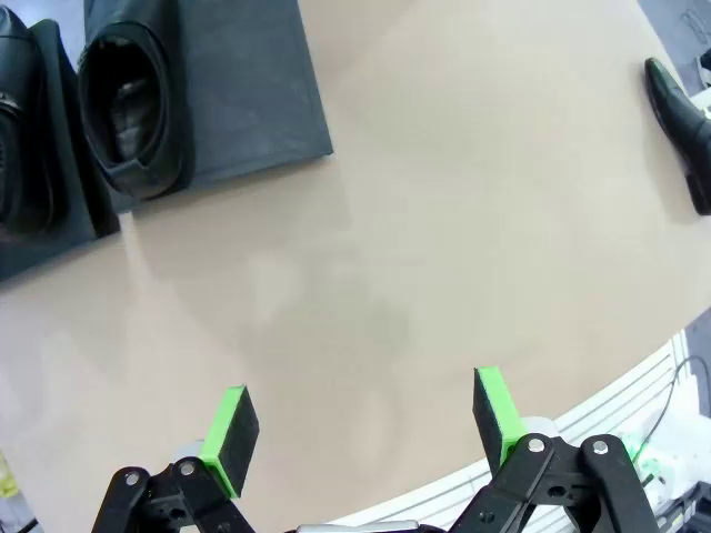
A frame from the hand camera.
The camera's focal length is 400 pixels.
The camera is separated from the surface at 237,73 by 32 centimetres.
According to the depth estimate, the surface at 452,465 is 40 centimetres from the camera.
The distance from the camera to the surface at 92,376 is 40 centimetres.
